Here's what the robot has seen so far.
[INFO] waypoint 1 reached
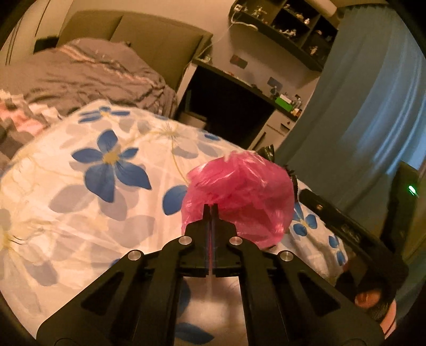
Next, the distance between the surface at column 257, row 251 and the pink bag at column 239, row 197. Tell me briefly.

2.3 inches

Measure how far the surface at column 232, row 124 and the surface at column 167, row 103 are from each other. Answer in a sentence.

They're about 25.3 inches apart.

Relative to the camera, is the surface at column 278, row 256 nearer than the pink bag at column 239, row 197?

yes

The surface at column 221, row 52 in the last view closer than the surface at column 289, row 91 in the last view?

yes

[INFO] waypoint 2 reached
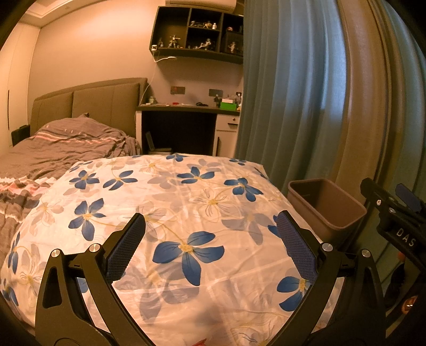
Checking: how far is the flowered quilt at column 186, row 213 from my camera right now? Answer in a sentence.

I'd estimate 11.3 inches.

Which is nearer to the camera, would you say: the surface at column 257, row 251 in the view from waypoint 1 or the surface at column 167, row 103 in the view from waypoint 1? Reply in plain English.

The surface at column 257, row 251 in the view from waypoint 1, it seems.

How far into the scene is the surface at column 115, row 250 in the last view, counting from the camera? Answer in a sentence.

The surface at column 115, row 250 in the last view sits about 2.6 inches away.

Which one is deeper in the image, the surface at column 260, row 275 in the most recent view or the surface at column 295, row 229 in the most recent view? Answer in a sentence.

My answer is the surface at column 260, row 275 in the most recent view.

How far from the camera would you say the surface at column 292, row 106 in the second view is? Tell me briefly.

Somewhere near 29.6 inches.

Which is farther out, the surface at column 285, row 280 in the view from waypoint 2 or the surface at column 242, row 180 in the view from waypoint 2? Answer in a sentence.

I think the surface at column 242, row 180 in the view from waypoint 2.

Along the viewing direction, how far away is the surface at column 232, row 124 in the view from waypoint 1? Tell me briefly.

55.8 inches.

